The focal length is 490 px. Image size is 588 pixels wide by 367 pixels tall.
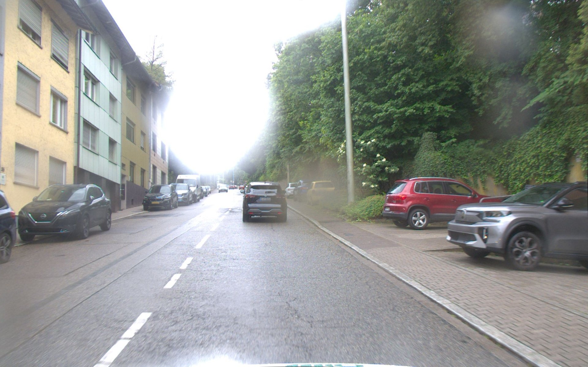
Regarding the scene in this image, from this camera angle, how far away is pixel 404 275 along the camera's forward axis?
28.1 feet

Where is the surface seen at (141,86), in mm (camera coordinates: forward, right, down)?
(38250, -12124, -6973)

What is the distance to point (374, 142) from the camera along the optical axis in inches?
812

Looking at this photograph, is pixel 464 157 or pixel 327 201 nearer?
pixel 464 157

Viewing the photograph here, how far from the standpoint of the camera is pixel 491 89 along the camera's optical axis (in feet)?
63.1

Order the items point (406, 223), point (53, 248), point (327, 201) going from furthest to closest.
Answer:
1. point (327, 201)
2. point (406, 223)
3. point (53, 248)

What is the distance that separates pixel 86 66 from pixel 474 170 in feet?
63.4

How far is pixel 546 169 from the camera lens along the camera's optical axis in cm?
1725

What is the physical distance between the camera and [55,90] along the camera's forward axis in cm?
2114

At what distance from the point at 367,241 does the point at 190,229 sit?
6684 mm

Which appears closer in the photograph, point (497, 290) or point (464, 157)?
point (497, 290)

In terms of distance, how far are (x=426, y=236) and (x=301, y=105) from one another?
3772cm

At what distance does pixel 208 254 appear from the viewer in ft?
36.1

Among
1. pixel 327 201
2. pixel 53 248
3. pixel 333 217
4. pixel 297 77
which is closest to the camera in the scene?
pixel 53 248

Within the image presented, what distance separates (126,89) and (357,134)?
19052 mm

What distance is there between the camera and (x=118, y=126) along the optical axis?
31284 mm

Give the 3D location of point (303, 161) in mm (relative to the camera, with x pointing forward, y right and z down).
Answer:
(49177, 508, -1774)

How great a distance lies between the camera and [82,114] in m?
24.5

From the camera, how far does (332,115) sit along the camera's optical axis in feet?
73.2

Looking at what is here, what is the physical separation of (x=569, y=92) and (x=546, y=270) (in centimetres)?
903

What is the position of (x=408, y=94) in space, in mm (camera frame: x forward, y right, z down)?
(20487, 4564, -3398)

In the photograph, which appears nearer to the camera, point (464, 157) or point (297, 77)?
point (464, 157)

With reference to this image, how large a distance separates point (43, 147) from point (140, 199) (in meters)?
17.4
